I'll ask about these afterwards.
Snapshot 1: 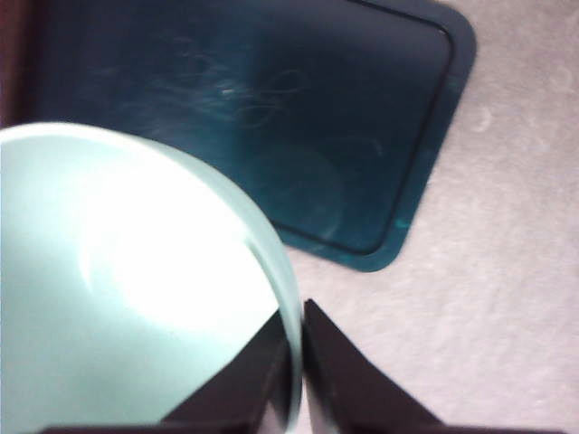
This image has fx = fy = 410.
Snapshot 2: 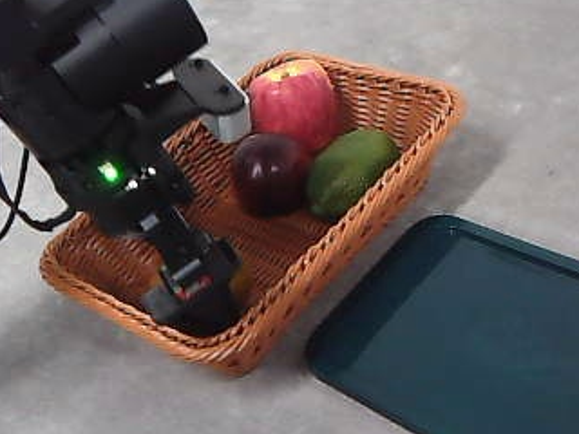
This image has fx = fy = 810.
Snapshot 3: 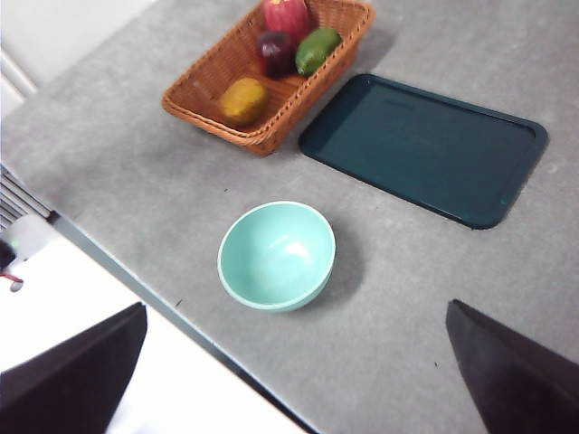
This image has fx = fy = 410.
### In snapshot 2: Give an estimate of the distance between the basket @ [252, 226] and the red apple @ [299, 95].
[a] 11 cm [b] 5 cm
a

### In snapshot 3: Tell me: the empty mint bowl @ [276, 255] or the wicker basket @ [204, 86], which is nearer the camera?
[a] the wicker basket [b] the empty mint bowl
b

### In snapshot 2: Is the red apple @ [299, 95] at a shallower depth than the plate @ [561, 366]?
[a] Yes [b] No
b

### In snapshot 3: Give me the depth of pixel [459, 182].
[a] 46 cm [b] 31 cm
a

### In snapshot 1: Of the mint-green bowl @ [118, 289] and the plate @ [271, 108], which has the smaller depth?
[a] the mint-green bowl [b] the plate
a

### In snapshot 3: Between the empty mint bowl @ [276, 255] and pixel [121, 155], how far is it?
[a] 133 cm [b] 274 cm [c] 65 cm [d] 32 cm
d

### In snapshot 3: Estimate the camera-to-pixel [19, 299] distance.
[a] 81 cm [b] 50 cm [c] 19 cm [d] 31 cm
b

